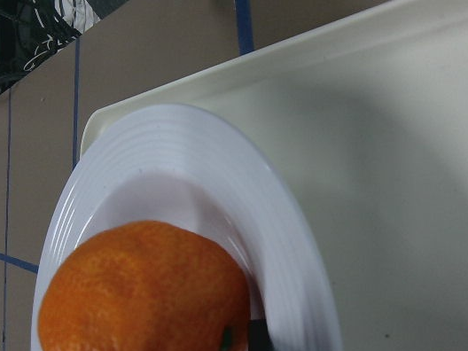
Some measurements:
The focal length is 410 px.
Looking through the camera, the orange is about 14 cm away.
Laterally, the plate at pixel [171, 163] lies away from the gripper tips by 4 cm to the left.
Lining the jaws up with the orange requires a translation of 5 cm to the left and 2 cm up.
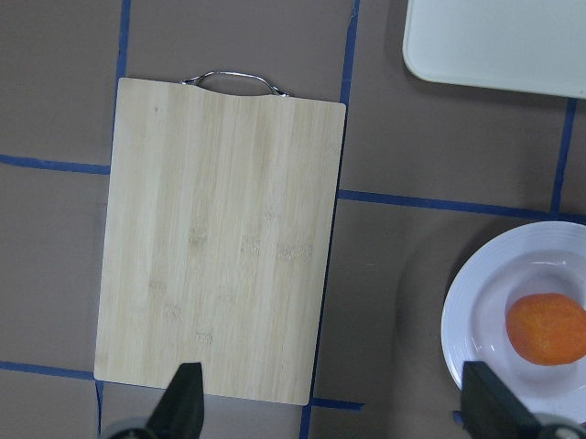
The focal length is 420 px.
Looking through the camera, the bamboo cutting board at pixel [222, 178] is about 45 cm away.
Laterally, the orange lies away from the gripper tips by 23 cm to the right.
Lining the jaws up with the bamboo cutting board requires a translation of 9 cm to the left and 7 cm up.
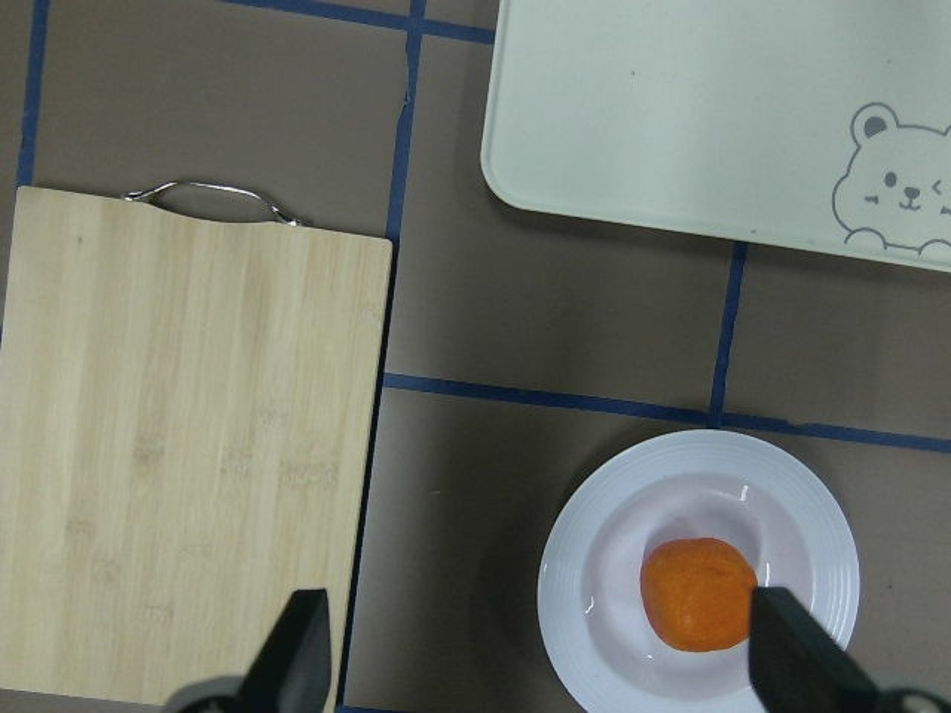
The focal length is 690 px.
Looking through the camera, the bamboo cutting board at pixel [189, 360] is about 45 cm away.
Laterally, the white round plate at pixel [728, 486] lies away from the gripper tips by 16 cm to the right.
Lining the jaws up with the bamboo cutting board requires a translation of 21 cm to the left and 2 cm up.
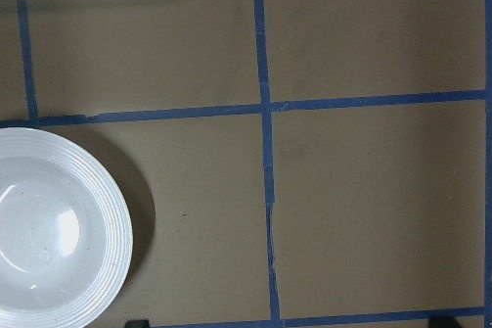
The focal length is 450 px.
Looking through the camera, the white round plate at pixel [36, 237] is about 49 cm away.
Laterally, the white round plate lies away from the gripper tips by 25 cm to the left.
